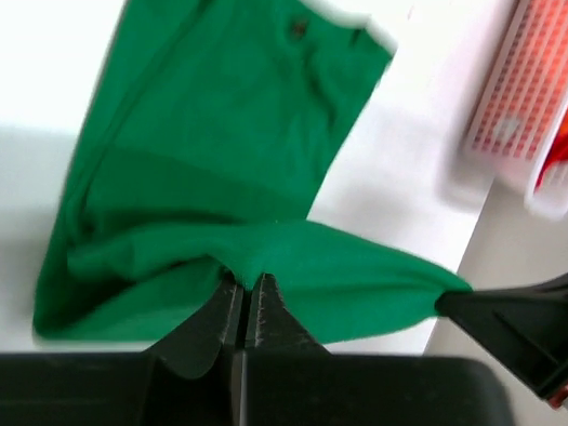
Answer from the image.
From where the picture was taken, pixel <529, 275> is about 67.8 cm away.
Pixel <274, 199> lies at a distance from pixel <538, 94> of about 34.5 cm.
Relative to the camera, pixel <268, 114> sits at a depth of 30.3 cm.
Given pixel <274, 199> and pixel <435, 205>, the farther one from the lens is pixel <435, 205>.
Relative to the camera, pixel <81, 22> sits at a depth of 20.1 cm.
